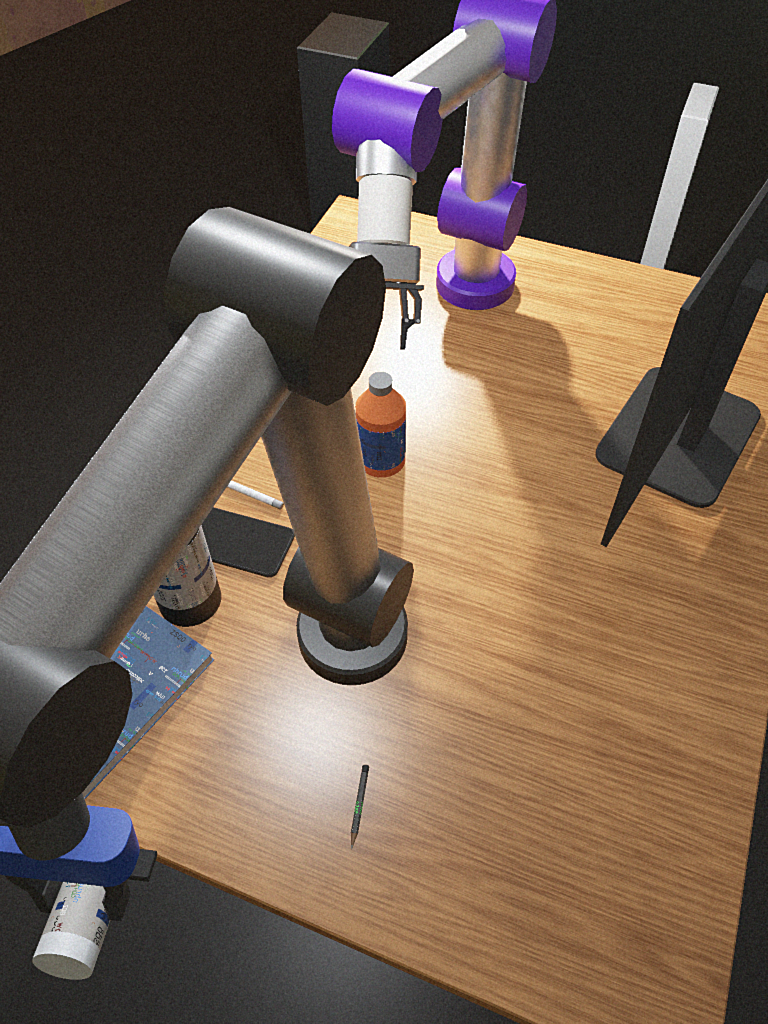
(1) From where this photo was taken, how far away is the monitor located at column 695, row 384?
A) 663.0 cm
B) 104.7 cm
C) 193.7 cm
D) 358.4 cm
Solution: B
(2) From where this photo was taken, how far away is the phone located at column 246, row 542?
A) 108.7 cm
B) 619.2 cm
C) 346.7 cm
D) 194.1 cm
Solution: A
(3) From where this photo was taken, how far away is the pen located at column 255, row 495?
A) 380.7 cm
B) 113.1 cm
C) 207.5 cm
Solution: B
